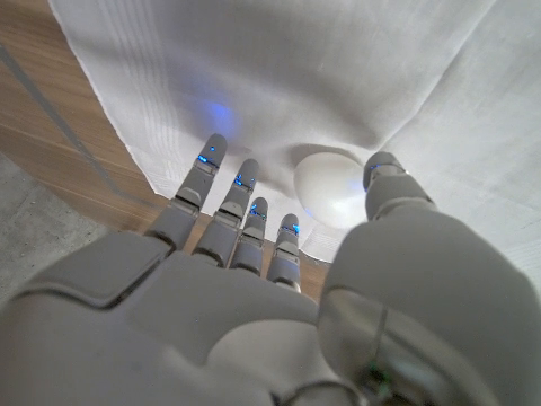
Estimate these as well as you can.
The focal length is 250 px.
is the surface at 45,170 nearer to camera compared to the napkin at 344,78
no
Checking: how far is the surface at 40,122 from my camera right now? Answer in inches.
9.8
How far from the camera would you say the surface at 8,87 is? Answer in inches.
8.4
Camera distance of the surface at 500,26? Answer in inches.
4.0
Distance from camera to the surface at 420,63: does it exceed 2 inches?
yes
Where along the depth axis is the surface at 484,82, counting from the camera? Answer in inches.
4.6
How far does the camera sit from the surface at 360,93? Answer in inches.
5.3
